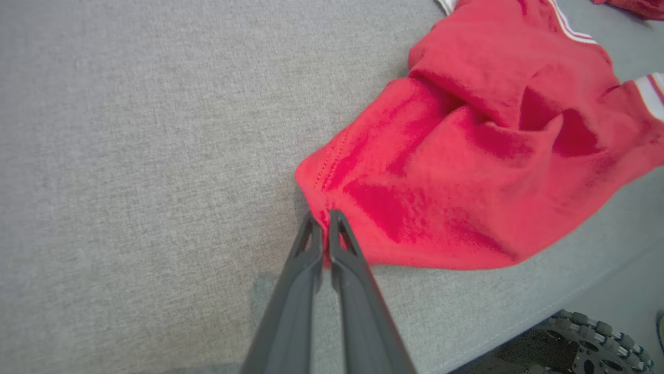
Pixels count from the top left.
At what distance from the camera does the surface at [519, 299] appear? 18.5 cm.
Compared with the surface at [588, 22], is the surface at [322, 312] closer to the camera? Answer yes or no. Yes.
For my depth test, please say which of the surface at [172, 151] and the surface at [350, 39] is the farther object. The surface at [350, 39].
